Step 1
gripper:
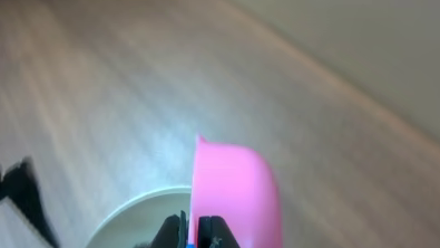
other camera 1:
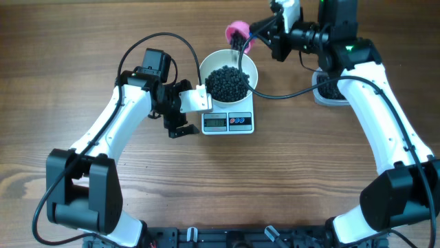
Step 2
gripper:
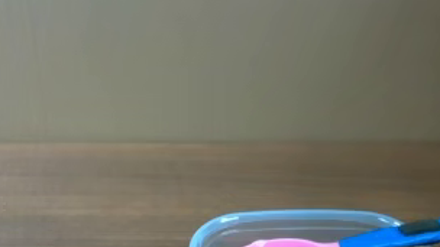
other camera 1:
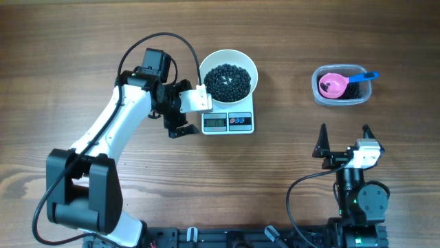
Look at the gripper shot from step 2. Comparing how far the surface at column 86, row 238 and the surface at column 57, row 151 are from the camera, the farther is the surface at column 57, row 151.
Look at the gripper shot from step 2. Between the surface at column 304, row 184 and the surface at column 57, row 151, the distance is 31.5 centimeters.
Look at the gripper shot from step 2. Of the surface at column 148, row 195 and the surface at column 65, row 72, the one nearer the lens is the surface at column 148, row 195.
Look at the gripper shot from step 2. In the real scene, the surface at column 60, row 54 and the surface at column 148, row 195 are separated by 22.6 centimeters, point to point.
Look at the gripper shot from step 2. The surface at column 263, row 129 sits 64.0 centimeters from the camera.
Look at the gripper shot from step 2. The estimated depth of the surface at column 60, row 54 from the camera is 59.9 centimeters.
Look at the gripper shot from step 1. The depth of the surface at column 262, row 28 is 59.3 centimeters.
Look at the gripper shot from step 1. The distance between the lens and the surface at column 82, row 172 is 45.6 centimeters.
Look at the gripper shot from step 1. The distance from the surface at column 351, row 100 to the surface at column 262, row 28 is 19.6 centimeters.
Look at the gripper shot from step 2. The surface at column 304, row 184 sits 52.9 centimeters from the camera.
